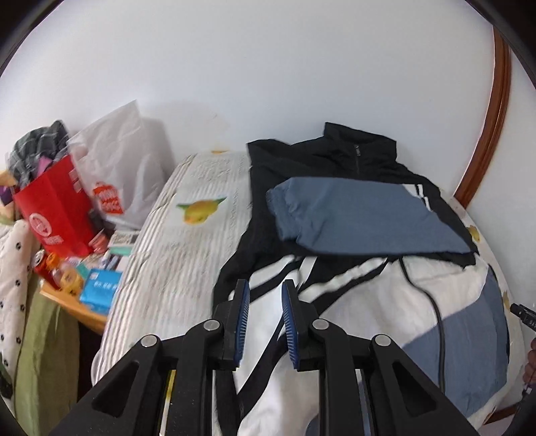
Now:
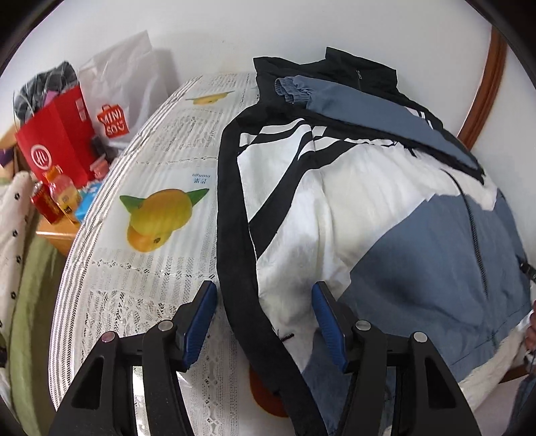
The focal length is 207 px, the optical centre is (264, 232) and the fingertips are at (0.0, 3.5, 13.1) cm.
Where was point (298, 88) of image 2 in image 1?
[290, 211]
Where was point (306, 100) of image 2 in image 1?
[295, 235]
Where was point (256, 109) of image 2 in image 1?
[243, 257]
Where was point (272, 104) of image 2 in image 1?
[261, 243]
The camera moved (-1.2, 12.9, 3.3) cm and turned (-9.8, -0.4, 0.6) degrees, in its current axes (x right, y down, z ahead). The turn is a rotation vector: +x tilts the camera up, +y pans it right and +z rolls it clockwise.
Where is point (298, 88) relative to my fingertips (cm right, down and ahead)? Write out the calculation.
Same point in image 1: (290, 211)
Lens distortion: too large to triangulate
Depth by eye ≈ 23.8 cm
Right of the camera ≈ 4.8 cm
Down from the camera ≈ -20.4 cm
Offset = (right, down, depth) - fingertips = (4.8, -20.4, 23.8) - (0.0, 3.5, 13.1) = (4.8, -23.9, 10.7) cm
If I closed now, would that point be between the fingertips? no
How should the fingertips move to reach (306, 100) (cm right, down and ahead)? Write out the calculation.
Same point in image 1: (295, 235)
Lens distortion: too large to triangulate
Depth by eye ≈ 22.6 cm
Right of the camera ≈ 5.4 cm
Down from the camera ≈ -17.2 cm
Offset = (right, down, depth) - fingertips = (5.4, -17.2, 22.6) - (0.0, 3.5, 13.1) = (5.4, -20.7, 9.5) cm
If I closed now, would that point be between the fingertips? no
